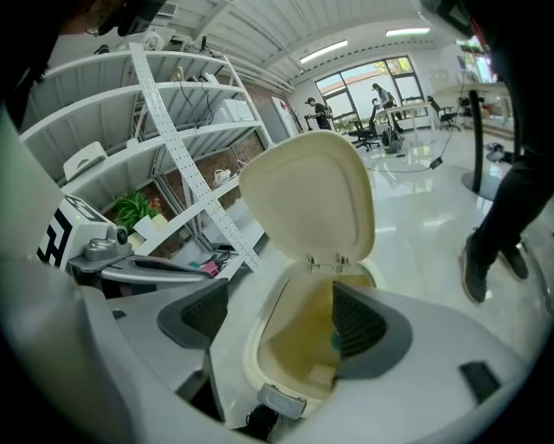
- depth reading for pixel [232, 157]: 1.634 meters.
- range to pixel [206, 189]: 0.688 meters.
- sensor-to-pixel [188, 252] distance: 1.080 meters.
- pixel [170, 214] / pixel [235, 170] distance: 1.003 meters.
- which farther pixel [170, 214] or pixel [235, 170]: Pixel [235, 170].
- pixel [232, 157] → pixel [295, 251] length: 1.768 meters.
